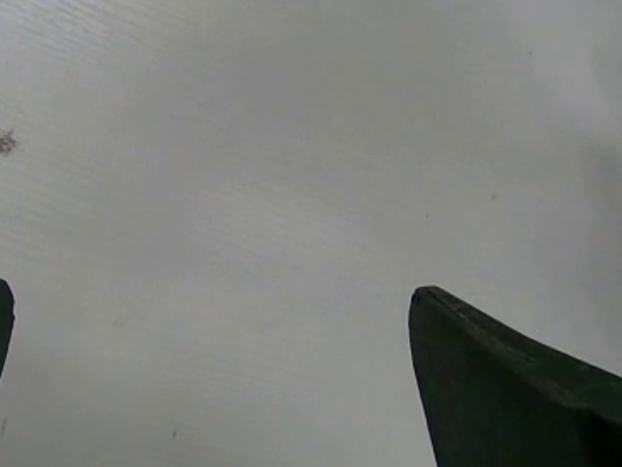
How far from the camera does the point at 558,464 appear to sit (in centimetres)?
8.7

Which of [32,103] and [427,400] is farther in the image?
[32,103]

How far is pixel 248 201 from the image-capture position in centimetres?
28.8

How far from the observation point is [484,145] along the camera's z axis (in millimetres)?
335

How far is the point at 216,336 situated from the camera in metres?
0.288

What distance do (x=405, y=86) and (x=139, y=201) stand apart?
0.444ft

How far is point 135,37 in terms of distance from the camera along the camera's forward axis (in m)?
0.261

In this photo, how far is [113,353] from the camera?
0.888 ft

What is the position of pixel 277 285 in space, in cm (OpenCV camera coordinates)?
(-1.6, 2.3, 29.8)

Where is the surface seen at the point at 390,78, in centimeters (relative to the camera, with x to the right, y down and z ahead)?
(3.6, -7.2, 31.0)

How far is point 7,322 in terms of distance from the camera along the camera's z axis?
0.473ft

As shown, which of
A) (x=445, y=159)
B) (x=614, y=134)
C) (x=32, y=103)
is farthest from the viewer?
(x=614, y=134)

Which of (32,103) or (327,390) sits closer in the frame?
(32,103)

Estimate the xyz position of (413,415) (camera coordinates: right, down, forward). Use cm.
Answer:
(5.0, 9.0, 33.4)

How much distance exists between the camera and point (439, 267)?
33.1cm

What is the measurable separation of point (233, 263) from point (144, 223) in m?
0.043

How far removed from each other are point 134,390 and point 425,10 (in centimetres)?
21.8

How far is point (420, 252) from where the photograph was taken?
0.326 metres

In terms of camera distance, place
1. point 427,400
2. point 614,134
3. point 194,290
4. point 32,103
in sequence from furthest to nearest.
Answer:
1. point 614,134
2. point 194,290
3. point 32,103
4. point 427,400

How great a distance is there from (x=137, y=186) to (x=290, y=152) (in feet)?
0.229

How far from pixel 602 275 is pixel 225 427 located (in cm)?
22.0

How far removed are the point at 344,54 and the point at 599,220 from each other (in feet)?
0.559

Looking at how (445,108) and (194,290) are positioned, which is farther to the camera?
(445,108)
